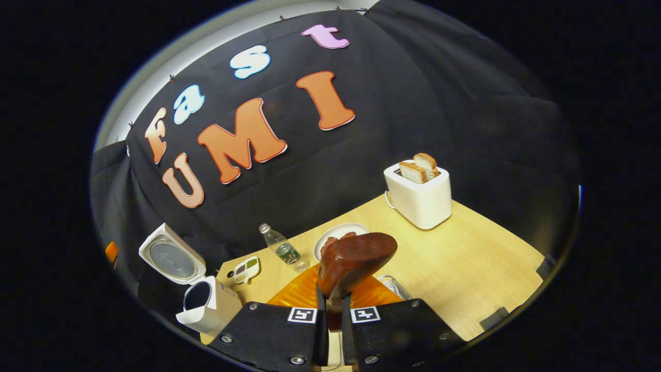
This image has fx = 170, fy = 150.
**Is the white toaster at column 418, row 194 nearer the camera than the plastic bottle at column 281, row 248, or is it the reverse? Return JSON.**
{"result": "white toaster"}

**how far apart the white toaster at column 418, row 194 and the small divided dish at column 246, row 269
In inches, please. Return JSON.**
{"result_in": 29.6}

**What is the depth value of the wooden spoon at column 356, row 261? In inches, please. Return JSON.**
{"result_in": 2.7}

